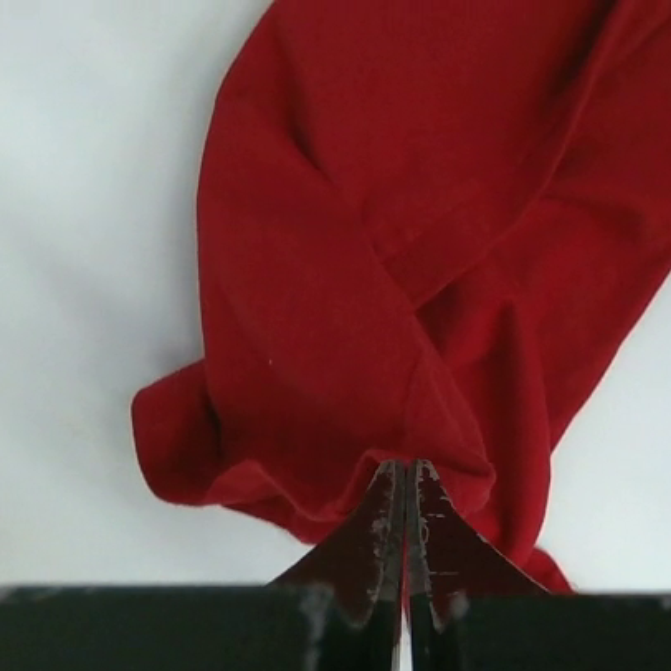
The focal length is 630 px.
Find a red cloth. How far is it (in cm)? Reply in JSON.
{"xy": [452, 194], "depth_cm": 24.5}
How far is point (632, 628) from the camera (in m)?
0.031
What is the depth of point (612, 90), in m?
0.247
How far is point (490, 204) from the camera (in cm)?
24.5
